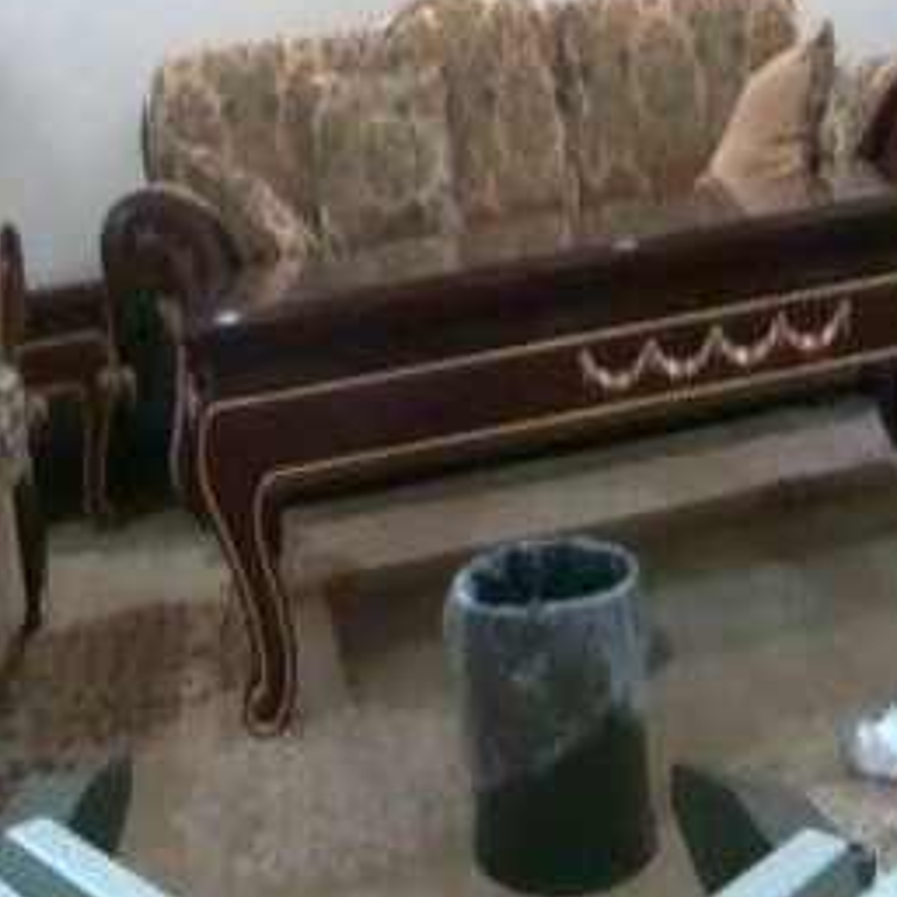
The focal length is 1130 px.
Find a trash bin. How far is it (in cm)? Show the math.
Position in the image: (546, 612)
Endpoints: (465, 728), (645, 704)
Size in pixels = √((645 - 465)² + (728 - 704)²) = 182 px
Physical size ≈ 20.4 cm
Distance = focal length · physical size / size in pixels = 1130 · 20.4 / 182 = 126.7 cm
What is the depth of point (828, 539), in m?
2.12
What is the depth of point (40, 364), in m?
2.86
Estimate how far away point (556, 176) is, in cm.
341.7
